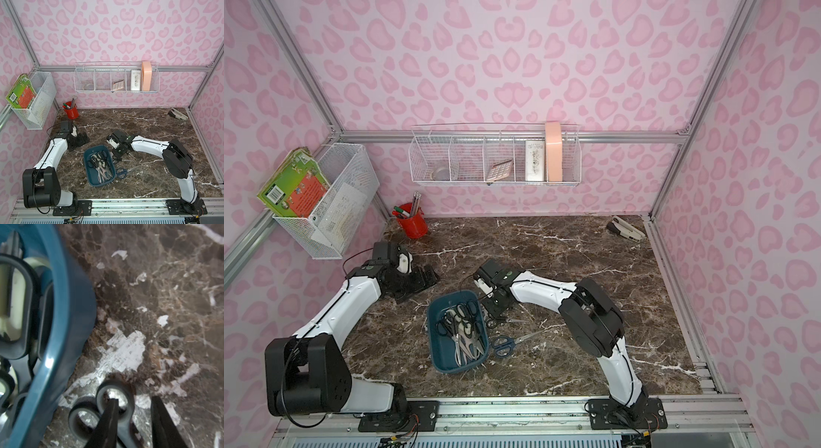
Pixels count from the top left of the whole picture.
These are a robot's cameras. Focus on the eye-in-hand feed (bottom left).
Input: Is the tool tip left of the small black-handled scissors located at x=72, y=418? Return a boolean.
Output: False
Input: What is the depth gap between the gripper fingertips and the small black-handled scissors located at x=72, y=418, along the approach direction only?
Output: Approx. 1.2cm
